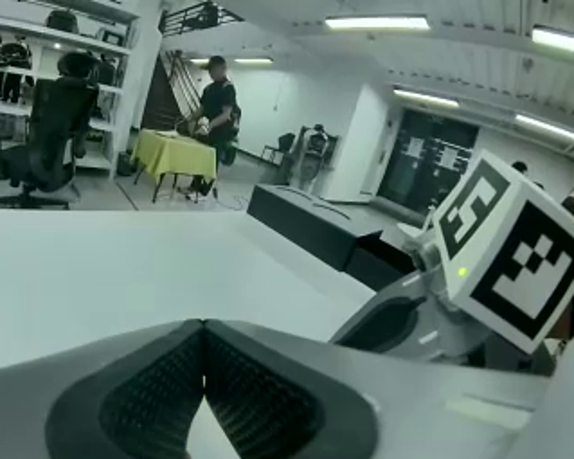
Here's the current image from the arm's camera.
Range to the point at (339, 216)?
546 millimeters.
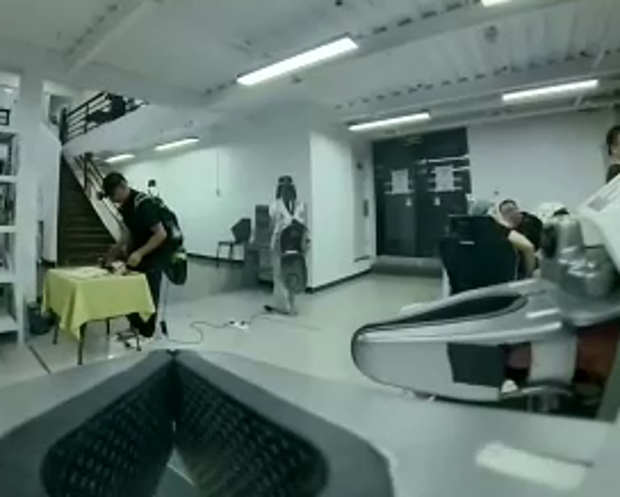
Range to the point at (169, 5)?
2189 millimeters.
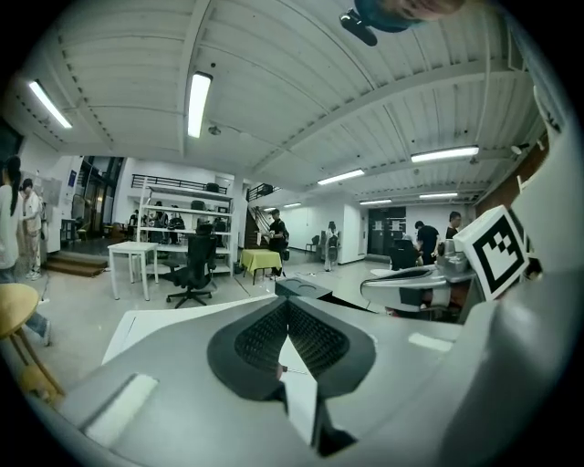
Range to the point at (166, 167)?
5246 millimeters.
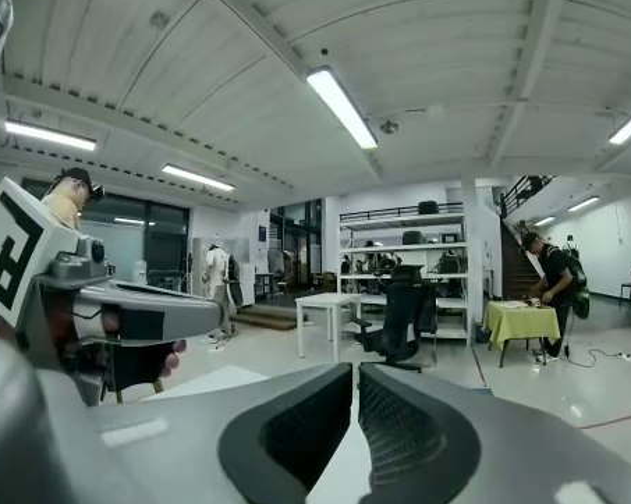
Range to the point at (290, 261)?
5390 millimeters.
